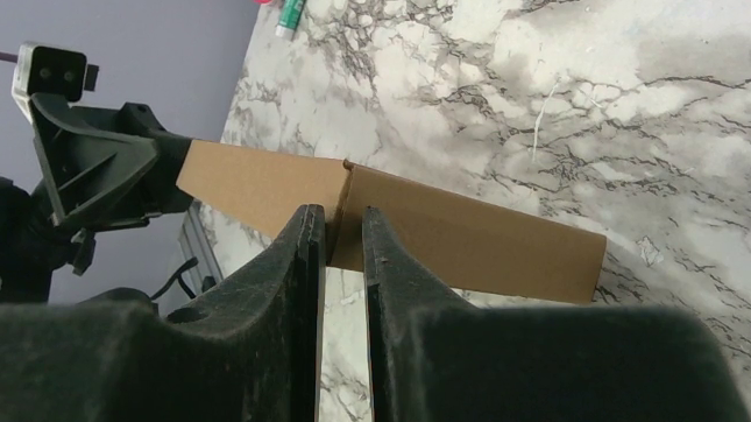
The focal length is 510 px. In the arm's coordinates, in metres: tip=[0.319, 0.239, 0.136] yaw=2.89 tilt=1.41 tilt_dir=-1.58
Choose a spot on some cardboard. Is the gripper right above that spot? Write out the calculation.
Cardboard: at (493, 248)
Where the gripper would land: (458, 236)
Gap right in the image ~ 0.002 m
Gap up in the image ~ -0.003 m
Image right, in the arm's axes = (cos(yaw), sin(yaw)) = (cos(2.89), sin(2.89)) = (-0.969, 0.249)
Image up, in the arm's axes = (-sin(yaw), cos(yaw)) = (-0.249, -0.969)
Move = gap right * image right + gap up * image up = 0.002 * (-0.969, 0.249) + (-0.003) * (-0.249, -0.969) = (-0.001, 0.003) m
Target = tip + move = (0.319, 0.239) + (-0.001, 0.003) = (0.318, 0.242) m
Length of the move = sqrt((-0.001)**2 + 0.003**2) = 0.003 m
Lined up (within 0.02 m)? 0.003 < 0.02, so yes
